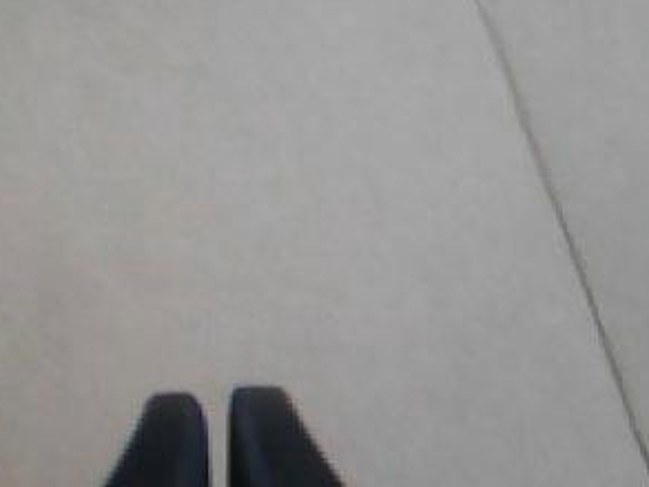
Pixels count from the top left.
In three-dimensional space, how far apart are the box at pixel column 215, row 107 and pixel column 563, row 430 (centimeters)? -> roughly 13.0 cm
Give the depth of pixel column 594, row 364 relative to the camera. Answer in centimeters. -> 31.3 cm or so.
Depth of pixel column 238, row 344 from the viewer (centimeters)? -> 29.6 cm or so.
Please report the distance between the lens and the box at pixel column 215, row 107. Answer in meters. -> 0.311 m, roughly.
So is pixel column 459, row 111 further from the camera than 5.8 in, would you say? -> Yes.
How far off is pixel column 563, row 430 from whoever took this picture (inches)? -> About 12.1 in.
